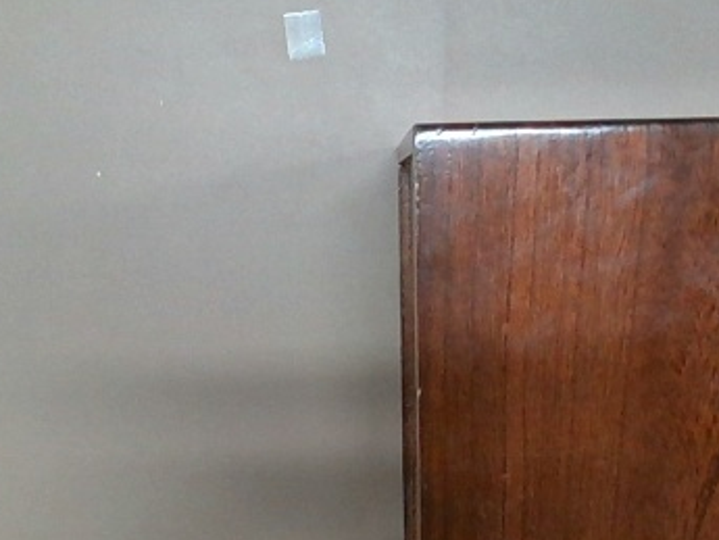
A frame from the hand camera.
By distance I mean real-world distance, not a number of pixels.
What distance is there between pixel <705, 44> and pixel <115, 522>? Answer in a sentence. I get 51.6 cm.
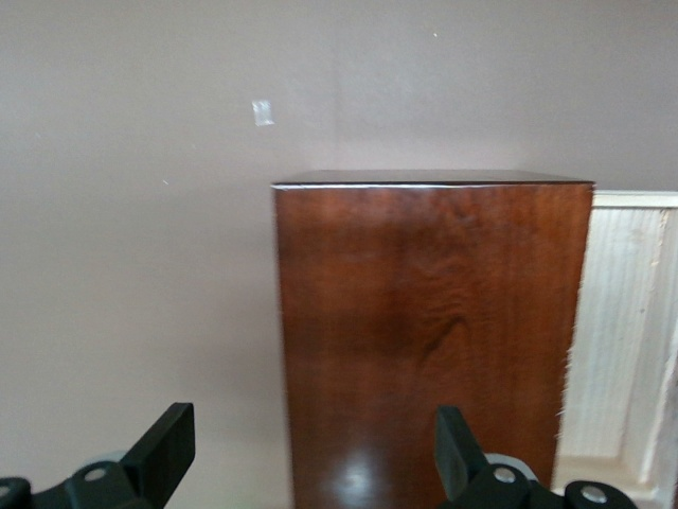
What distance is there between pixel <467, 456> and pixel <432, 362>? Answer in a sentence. I get 25.7 cm.
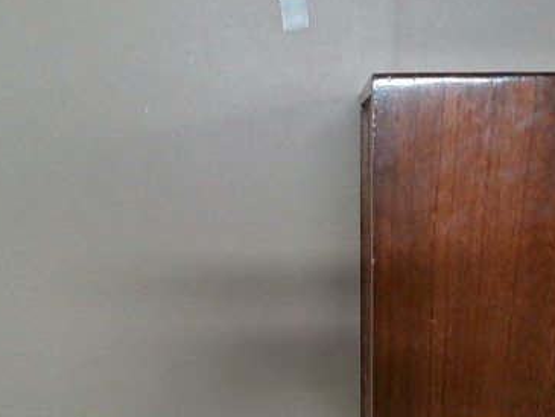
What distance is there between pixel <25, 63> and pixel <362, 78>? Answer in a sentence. I get 31.7 cm.
